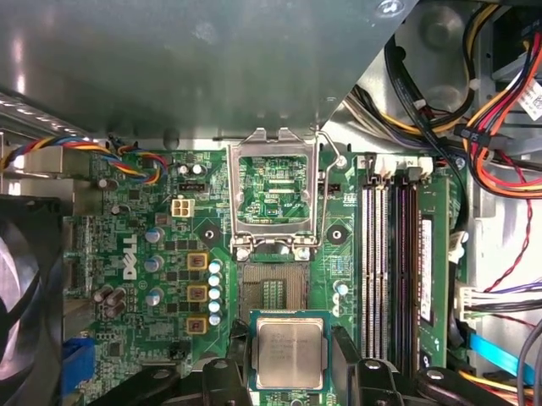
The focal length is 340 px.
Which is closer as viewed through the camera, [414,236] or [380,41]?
[380,41]

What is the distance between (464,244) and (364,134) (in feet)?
0.301

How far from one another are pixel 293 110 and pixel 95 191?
12.1cm

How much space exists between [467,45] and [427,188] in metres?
0.095

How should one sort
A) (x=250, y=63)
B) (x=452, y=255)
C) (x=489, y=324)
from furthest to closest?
(x=489, y=324)
(x=452, y=255)
(x=250, y=63)

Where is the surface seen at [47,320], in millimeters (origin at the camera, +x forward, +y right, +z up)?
(142, -96, -49)

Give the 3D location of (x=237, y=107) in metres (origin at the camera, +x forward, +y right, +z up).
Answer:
(0.144, -0.015, 0.043)

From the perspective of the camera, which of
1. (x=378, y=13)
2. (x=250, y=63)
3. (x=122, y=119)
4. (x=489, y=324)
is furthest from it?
(x=489, y=324)

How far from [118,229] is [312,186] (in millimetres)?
115

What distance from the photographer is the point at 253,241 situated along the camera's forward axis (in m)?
0.193

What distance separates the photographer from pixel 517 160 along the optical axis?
0.188m

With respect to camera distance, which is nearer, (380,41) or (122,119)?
(380,41)

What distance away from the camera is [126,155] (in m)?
0.196

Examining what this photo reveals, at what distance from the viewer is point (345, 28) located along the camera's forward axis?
0.080 m

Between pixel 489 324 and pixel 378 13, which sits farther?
pixel 489 324

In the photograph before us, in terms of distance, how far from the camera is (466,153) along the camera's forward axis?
19.4 cm

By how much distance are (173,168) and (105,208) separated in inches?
1.83

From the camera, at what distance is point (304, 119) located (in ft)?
0.532

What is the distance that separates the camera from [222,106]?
142 mm

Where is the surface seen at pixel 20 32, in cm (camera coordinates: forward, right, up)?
(8.3, -6.2, 4.3)

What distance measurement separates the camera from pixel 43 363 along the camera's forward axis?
0.138 m

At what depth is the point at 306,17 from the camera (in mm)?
76

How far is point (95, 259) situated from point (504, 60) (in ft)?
0.888
